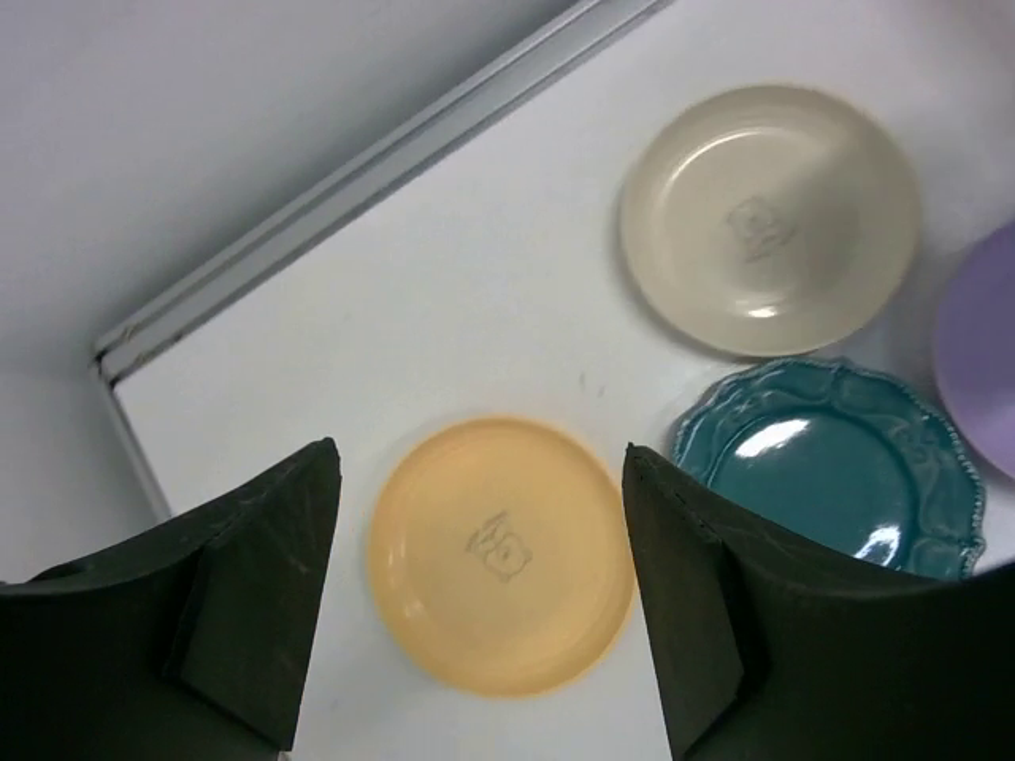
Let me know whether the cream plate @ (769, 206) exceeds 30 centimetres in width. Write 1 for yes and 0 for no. 0
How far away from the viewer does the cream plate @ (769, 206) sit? 45.1 centimetres
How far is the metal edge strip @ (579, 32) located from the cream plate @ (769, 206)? 20.9 centimetres
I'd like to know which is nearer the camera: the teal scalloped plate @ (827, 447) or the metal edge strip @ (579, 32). The teal scalloped plate
